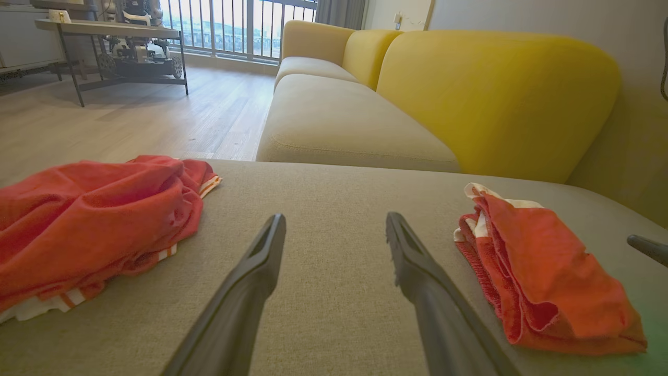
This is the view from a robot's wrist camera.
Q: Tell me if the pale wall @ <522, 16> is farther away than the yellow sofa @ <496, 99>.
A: yes
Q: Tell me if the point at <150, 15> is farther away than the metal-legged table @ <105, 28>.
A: yes
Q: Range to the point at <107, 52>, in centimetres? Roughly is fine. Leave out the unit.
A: 218
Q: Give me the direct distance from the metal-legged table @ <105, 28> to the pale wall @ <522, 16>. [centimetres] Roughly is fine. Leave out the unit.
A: 212
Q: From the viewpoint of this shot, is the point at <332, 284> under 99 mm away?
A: no
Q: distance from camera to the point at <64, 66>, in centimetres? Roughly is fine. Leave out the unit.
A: 199
